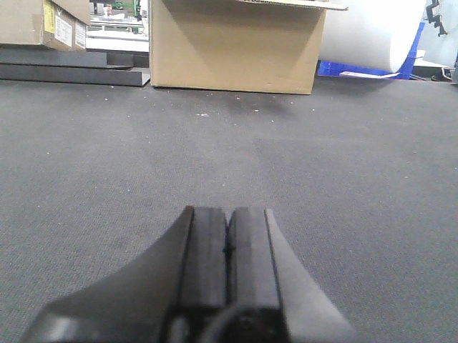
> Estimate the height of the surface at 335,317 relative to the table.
It's 6.3 inches up.
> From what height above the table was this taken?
It's 8.4 inches up.
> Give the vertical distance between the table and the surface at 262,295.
It's 6.2 inches up.
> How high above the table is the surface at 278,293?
Its height is 6.2 inches.
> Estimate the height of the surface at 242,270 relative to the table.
Its height is 6.2 inches.
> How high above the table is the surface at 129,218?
Its height is 0.0 inches.
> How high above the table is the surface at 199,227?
Its height is 6.0 inches.
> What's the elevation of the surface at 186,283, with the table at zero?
Its height is 6.2 inches.
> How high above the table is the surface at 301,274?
Its height is 6.1 inches.
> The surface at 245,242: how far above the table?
It's 6.1 inches up.
